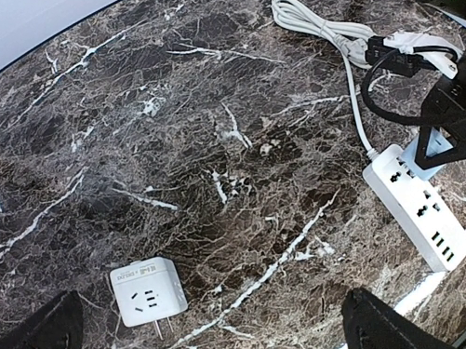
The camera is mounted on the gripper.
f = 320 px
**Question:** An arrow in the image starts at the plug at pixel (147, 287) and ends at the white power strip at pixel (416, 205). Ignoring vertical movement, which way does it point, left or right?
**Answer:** right

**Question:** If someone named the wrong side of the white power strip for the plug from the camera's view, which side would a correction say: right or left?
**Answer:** left

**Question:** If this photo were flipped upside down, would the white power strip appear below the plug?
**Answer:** yes

